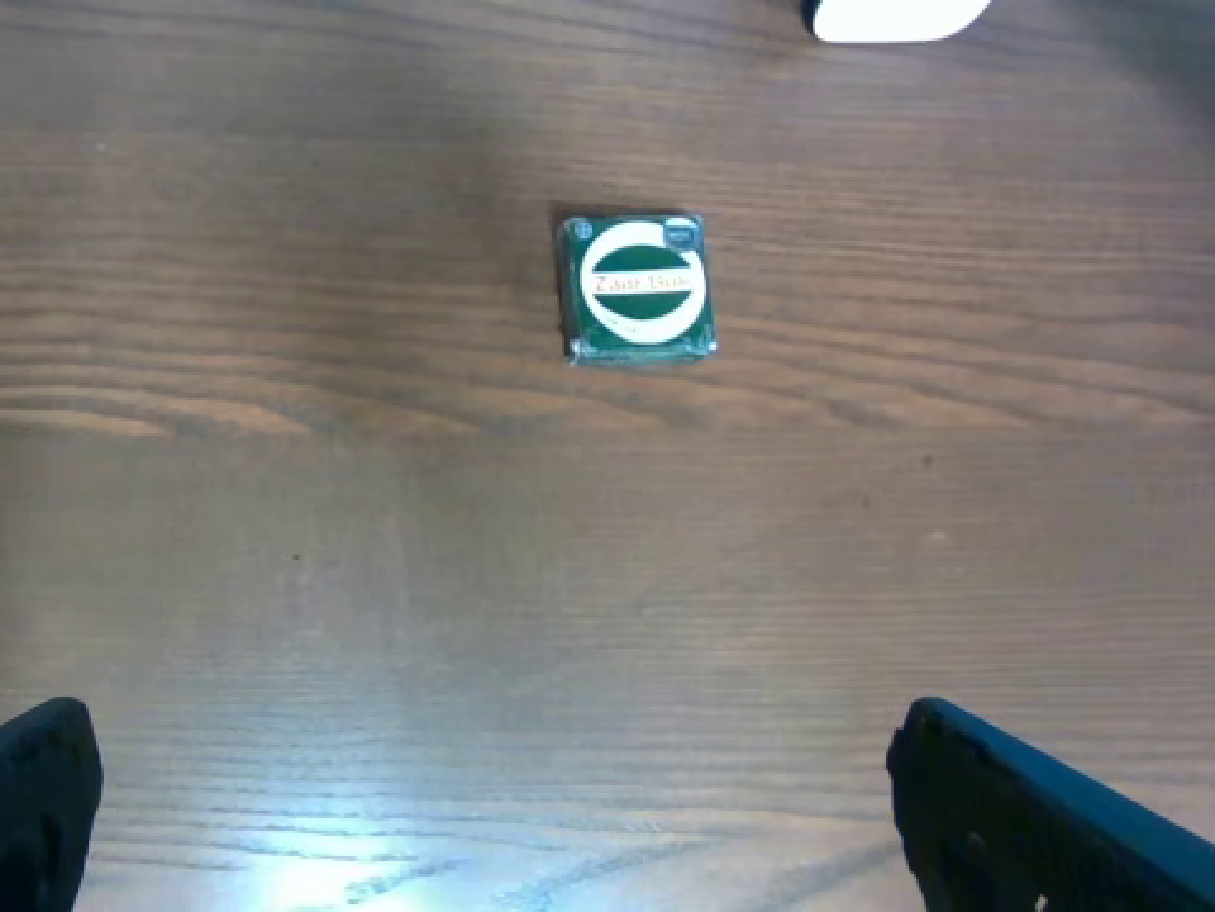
the green packet span across - 64 mm
